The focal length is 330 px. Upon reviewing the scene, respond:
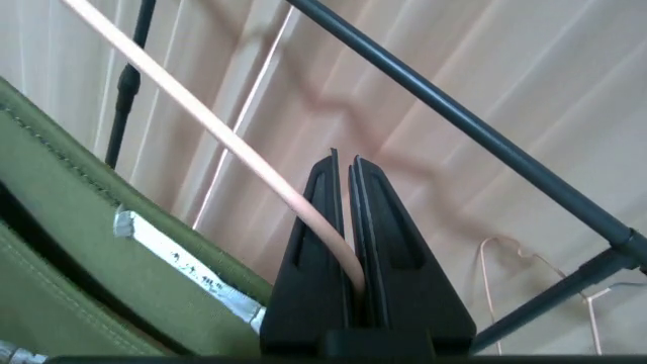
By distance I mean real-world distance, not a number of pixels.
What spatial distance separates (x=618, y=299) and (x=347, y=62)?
665 mm

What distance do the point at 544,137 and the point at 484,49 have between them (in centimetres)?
16.9

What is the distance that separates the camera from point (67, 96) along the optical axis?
83.3 centimetres

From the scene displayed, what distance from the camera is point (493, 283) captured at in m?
0.684

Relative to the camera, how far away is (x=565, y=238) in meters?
0.591

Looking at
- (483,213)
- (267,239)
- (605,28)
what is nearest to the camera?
(605,28)

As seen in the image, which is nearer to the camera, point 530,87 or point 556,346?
point 530,87

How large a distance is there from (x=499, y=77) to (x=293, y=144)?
38.9 cm

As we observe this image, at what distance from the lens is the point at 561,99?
488mm

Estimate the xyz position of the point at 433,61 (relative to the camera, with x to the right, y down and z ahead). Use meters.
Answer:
(0.178, -0.195, 0.524)

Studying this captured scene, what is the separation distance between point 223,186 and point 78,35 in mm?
475

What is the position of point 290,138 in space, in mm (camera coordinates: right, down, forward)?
(-65, -93, 683)

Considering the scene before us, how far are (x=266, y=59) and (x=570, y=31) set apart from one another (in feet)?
1.588

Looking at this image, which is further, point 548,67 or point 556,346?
point 556,346

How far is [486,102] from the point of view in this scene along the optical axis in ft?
1.745

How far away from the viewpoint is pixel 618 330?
628 millimetres

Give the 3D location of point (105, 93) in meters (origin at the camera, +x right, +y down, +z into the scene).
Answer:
(-0.542, -0.224, 0.814)

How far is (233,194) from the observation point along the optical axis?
0.818 meters

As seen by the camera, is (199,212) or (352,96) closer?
(352,96)

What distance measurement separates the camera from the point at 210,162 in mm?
783

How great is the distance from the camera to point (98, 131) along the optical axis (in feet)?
2.949

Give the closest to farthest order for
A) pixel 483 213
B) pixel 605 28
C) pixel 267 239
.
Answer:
pixel 605 28, pixel 483 213, pixel 267 239

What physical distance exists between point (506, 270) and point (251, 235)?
59.8 centimetres
